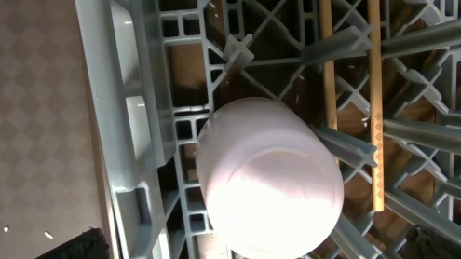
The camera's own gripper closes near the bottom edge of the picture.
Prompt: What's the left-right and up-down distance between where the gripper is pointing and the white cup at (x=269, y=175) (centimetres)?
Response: Right: 1cm and up: 1cm.

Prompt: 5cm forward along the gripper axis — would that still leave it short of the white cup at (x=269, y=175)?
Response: Nope.

